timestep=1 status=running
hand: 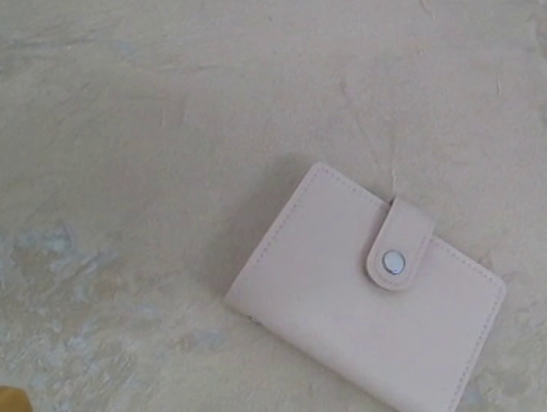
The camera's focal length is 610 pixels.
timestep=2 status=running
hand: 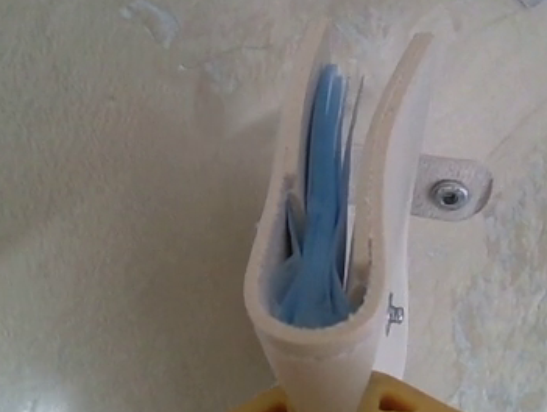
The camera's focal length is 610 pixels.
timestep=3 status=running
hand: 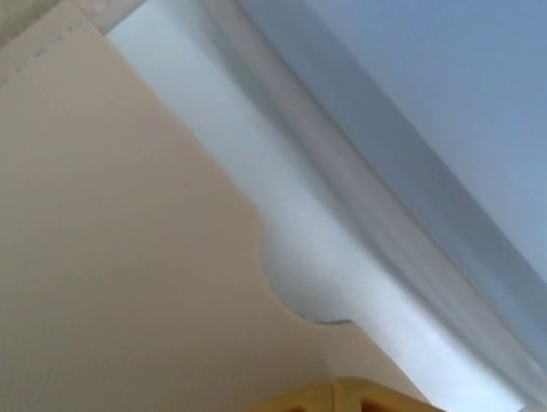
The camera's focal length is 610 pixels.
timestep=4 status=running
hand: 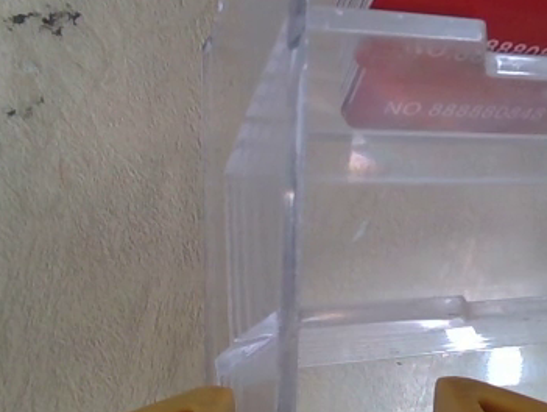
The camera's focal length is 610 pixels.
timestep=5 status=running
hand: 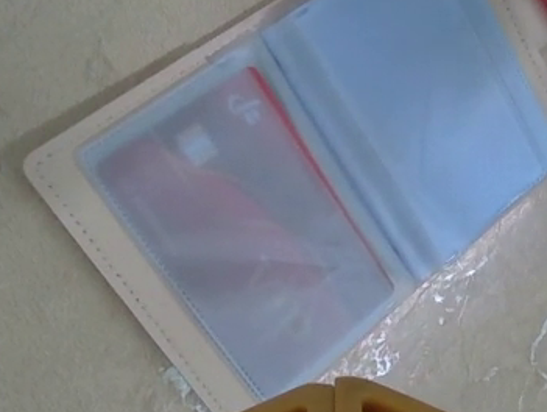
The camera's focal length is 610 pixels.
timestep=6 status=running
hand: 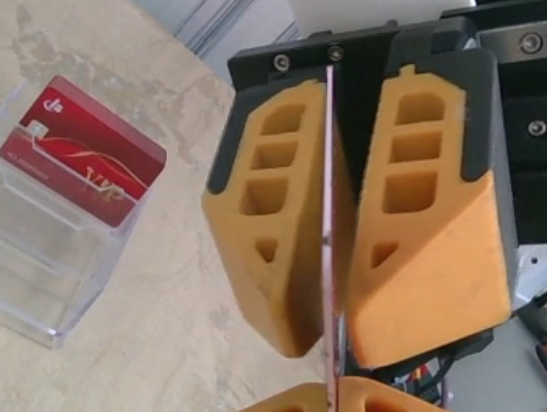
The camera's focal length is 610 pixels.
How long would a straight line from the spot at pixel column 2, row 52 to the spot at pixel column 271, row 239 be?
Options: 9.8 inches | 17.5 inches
17.5 inches
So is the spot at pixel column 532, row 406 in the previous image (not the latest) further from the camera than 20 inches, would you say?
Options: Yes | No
No
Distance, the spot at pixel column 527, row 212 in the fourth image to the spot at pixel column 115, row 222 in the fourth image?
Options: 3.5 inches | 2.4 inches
3.5 inches
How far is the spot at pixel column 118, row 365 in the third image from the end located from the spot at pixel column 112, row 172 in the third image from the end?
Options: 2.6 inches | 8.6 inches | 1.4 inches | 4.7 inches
1.4 inches
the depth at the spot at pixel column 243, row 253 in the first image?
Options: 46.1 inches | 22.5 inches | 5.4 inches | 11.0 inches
11.0 inches
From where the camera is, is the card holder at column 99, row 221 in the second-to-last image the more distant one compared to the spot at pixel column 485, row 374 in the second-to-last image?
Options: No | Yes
No
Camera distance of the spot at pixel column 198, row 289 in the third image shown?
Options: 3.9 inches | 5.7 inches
3.9 inches
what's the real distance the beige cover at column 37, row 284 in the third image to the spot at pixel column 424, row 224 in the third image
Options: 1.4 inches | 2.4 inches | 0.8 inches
2.4 inches
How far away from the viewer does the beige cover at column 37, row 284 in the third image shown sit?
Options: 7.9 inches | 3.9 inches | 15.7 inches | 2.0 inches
3.9 inches
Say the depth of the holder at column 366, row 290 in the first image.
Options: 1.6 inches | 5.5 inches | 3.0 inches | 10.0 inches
10.0 inches
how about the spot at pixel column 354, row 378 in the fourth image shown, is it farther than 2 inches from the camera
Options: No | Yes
Yes
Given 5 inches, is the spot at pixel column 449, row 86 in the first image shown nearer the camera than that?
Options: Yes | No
No
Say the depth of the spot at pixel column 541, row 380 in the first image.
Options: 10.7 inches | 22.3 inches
10.7 inches
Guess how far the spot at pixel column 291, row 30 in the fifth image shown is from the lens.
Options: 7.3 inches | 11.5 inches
7.3 inches
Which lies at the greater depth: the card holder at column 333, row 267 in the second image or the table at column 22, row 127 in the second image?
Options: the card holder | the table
the table
